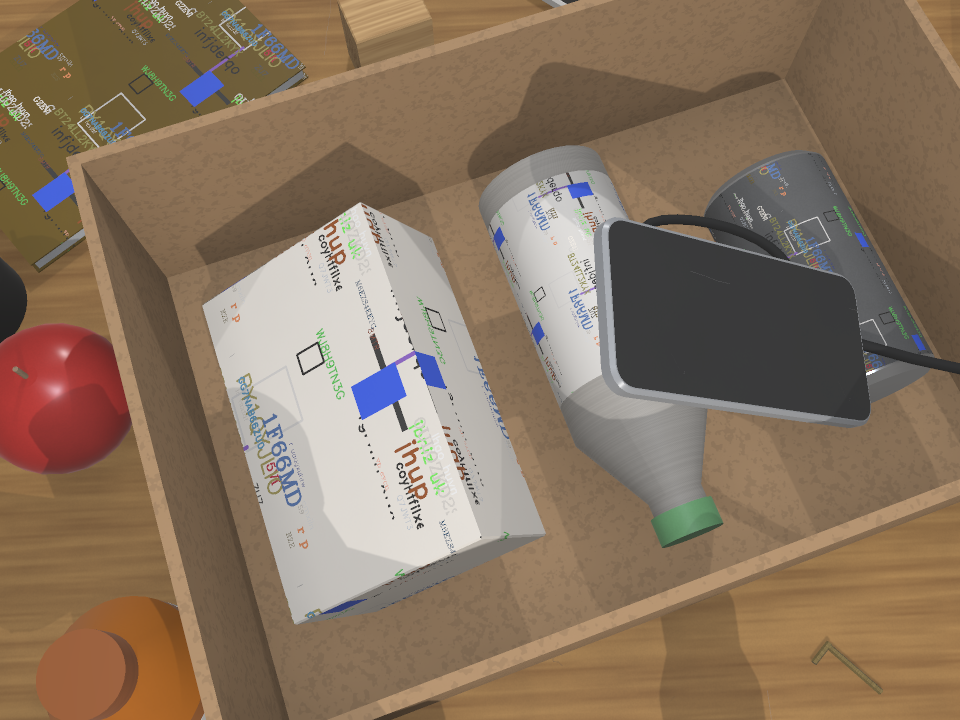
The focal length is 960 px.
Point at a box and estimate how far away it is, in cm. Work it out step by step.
Pixel: (366, 419)
Edges: (245, 454), (479, 363)
Size in the image = sqrt((479 - 245)**2 + (454 - 363)**2) = 251 px
True size ~ 11.3 cm
Distance from the camera = focal length * true size / size in the image = 960 * 11.3 / 251 = 43.2 cm
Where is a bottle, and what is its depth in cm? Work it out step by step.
Pixel: (121, 665)
Edges: (42, 658), (190, 658)
Size in the image = 190 - 42 = 148 px
True size ~ 5.3 cm
Distance from the camera = focal length * true size / size in the image = 960 * 5.3 / 148 = 34.4 cm
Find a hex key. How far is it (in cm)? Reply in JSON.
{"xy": [847, 663], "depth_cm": 45.2}
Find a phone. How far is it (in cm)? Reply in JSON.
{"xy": [726, 328], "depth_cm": 38.1}
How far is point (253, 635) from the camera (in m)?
0.431
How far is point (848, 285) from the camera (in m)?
0.430
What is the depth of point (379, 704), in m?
0.337
